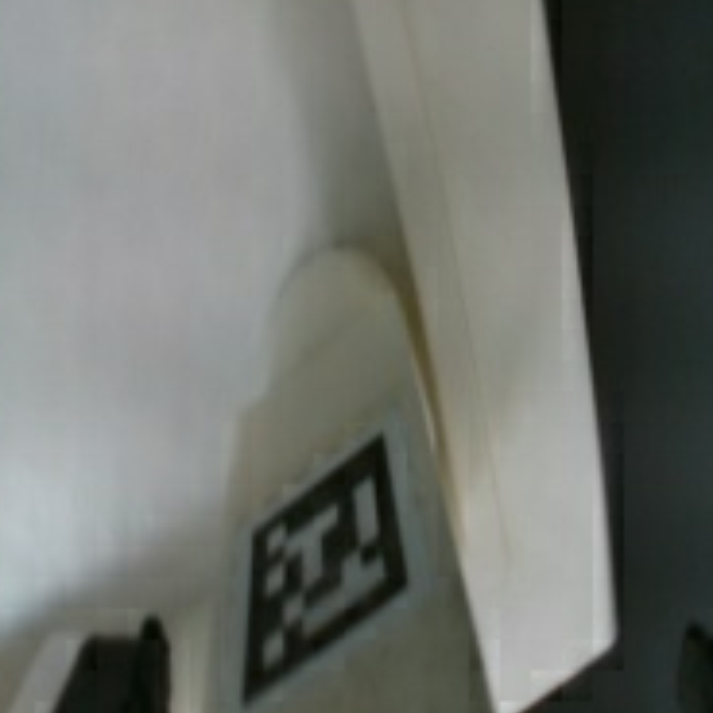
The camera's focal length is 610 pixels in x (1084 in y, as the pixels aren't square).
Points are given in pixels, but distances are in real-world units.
the spot at pixel (x=618, y=273) ↔ the spot at pixel (x=424, y=556) distance: 9.2 centimeters
the spot at pixel (x=141, y=590) depth: 14.7 centimeters
distance to the spot at pixel (x=459, y=172) minus distance to the spot at pixel (x=296, y=590): 2.6 centimeters
depth diff the spot at pixel (x=618, y=273) - the spot at pixel (x=94, y=83): 2.2 centimeters
point-to-point distance the spot at pixel (x=94, y=83)–the spot at pixel (x=141, y=590): 6.6 centimeters
camera depth of the spot at pixel (x=424, y=556): 7.0 centimeters
camera depth of the spot at pixel (x=315, y=319): 11.8 centimeters
